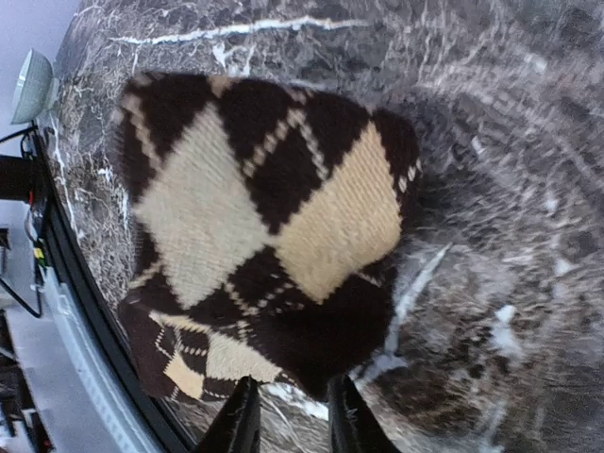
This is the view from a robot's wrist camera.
point <94, 334> range from camera - 0.245 m
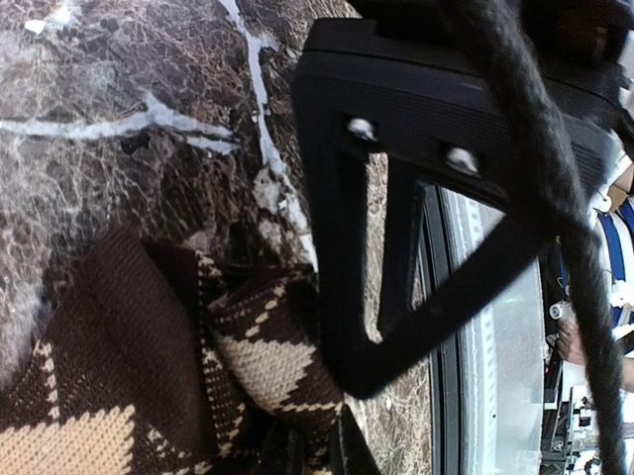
point <415, 421> range from camera - 0.149 m
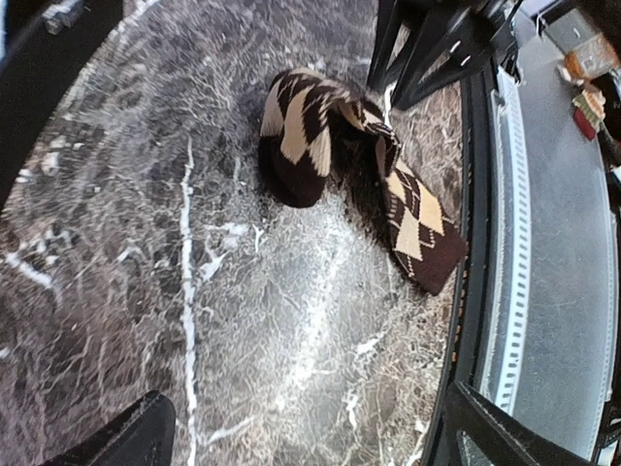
point <163, 98> range from camera - 0.207 m
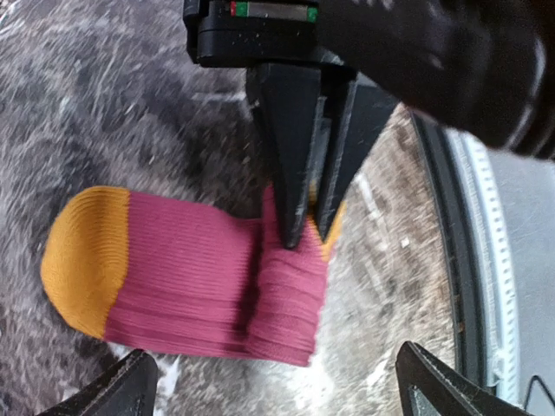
point <368, 91> range from camera - 0.095 m
